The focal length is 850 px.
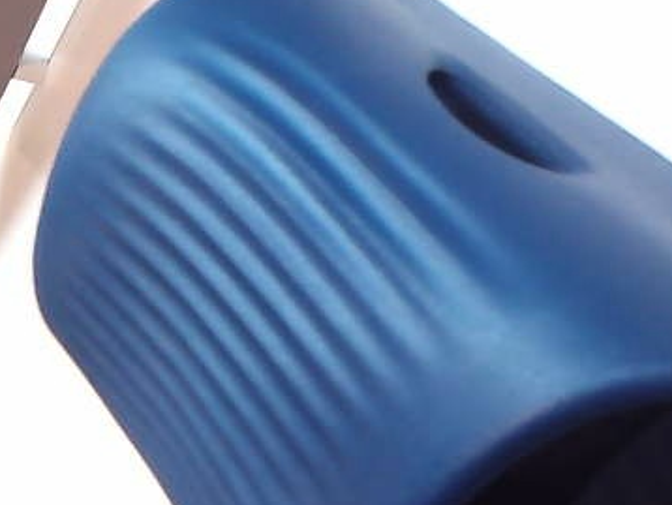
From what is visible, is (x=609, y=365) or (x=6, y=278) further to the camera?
(x=6, y=278)

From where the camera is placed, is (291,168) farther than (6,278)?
No

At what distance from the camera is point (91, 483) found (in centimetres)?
37.0

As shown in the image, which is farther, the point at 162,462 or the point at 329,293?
the point at 162,462

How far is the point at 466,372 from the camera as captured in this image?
10.0 cm

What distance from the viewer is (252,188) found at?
0.125 meters

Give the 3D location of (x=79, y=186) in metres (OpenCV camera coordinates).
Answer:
(-0.043, -0.011, 0.144)

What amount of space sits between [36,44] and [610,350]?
0.594 m

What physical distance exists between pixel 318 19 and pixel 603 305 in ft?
0.218

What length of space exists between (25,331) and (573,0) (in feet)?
1.487

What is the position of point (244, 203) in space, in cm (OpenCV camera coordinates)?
(-1.3, -0.7, 12.5)

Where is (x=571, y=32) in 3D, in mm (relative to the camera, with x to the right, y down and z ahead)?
(45, -42, 165)

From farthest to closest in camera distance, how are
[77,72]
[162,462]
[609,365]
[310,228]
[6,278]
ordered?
1. [6,278]
2. [77,72]
3. [162,462]
4. [310,228]
5. [609,365]

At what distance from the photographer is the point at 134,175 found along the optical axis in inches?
5.38

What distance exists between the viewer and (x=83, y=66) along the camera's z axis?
0.530 meters

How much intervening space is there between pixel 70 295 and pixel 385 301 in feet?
0.221

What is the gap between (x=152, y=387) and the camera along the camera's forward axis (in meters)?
0.139

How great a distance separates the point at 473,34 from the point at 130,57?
2.90 inches

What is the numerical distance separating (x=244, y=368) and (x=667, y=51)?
0.289ft

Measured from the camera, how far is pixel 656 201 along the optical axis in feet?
0.401

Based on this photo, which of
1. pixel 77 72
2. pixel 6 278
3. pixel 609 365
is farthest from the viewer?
pixel 6 278

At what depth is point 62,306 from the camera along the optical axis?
0.503 ft

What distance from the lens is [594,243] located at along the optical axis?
4.24 inches
